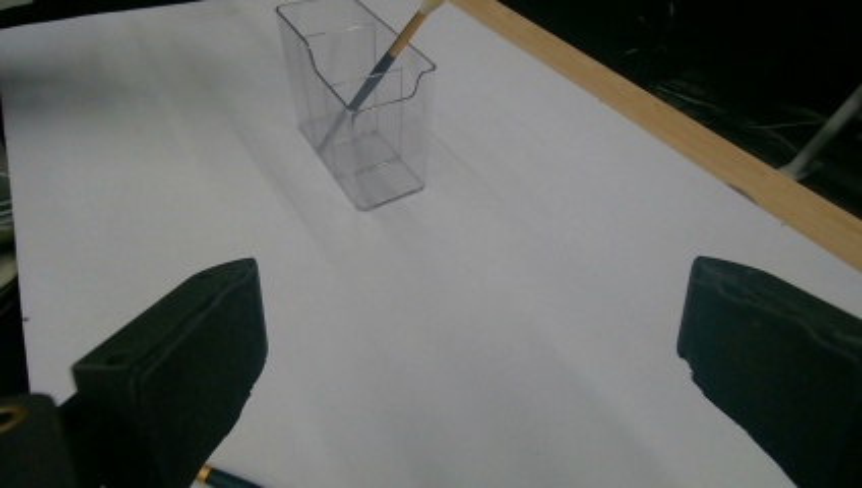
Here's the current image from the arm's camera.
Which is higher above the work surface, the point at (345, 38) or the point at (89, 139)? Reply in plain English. It's the point at (345, 38).
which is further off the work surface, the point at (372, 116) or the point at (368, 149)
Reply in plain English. The point at (372, 116) is higher.
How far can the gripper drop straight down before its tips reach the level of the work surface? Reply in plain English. I'd estimate 0.153 m.
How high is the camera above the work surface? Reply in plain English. It's 0.242 m up.
